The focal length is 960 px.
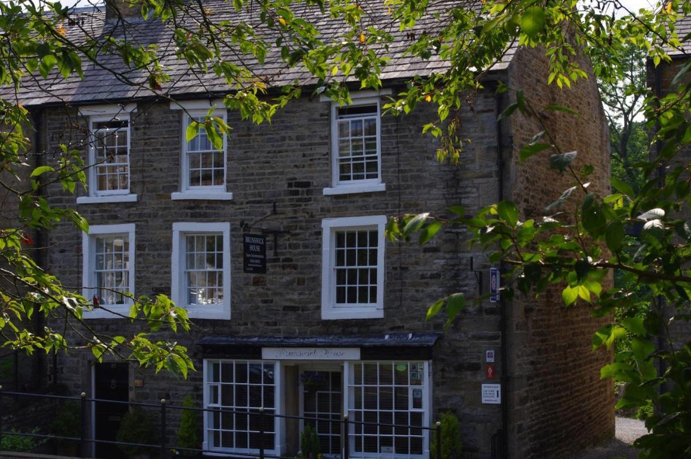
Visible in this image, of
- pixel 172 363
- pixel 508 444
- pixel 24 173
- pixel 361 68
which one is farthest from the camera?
pixel 24 173

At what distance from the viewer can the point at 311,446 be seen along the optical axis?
17763 millimetres

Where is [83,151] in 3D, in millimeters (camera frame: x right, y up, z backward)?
(-5524, 1638, -20267)

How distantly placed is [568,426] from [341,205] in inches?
266

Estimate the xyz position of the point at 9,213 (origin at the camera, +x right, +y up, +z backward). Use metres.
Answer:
(-7.16, 0.35, -20.47)

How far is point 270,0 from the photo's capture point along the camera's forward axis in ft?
31.2

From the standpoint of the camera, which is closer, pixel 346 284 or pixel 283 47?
pixel 283 47

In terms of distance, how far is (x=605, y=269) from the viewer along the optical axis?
3.72 meters

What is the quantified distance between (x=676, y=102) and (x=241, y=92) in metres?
4.07

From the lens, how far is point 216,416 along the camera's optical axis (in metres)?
19.0

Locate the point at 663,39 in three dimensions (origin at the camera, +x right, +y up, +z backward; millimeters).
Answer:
(2770, 1657, -8381)

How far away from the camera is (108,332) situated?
19874 millimetres

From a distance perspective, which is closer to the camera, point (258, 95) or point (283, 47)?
point (283, 47)

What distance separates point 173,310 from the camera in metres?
7.48

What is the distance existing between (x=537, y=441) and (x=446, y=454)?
2325 millimetres

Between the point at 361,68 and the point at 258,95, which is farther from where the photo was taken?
the point at 258,95

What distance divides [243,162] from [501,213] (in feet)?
52.2

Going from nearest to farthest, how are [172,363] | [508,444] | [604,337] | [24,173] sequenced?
1. [604,337]
2. [172,363]
3. [508,444]
4. [24,173]

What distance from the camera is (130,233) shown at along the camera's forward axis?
19798 millimetres

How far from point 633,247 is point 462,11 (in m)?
5.02

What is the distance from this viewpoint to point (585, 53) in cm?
1055

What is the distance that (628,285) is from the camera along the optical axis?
4.48 m

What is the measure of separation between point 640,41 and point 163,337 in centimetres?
1192
